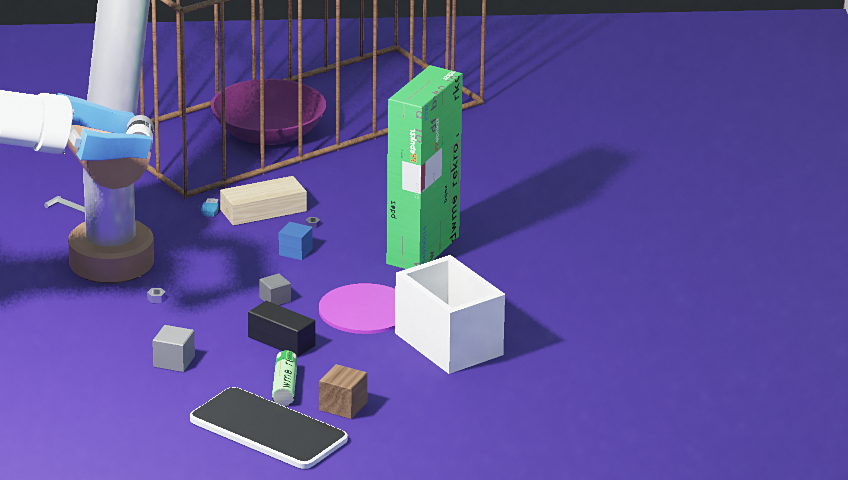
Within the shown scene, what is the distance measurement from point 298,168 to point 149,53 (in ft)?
1.084

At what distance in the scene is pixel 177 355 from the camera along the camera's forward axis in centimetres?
336.0

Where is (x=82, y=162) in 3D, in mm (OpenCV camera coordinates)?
(-341, -77, 3466)

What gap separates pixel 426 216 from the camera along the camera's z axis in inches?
138.83

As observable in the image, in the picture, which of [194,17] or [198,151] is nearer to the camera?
[198,151]

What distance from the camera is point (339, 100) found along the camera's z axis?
3749 mm

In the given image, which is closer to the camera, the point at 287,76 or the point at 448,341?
the point at 448,341

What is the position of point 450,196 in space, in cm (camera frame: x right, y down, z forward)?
(2.7, -4.5, 356.8)

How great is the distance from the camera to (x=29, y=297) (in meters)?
3.490

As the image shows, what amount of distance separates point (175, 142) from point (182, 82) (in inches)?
7.49

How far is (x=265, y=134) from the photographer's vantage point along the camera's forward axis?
3744mm

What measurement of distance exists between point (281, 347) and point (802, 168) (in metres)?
0.679

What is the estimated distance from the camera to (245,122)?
150.58 inches

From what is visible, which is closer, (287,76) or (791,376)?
(791,376)

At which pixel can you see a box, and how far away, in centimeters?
[424, 167], 349.3 centimeters

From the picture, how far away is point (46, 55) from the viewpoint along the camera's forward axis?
3973 mm

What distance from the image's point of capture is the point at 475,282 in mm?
3398

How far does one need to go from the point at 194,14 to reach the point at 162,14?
0.170 feet
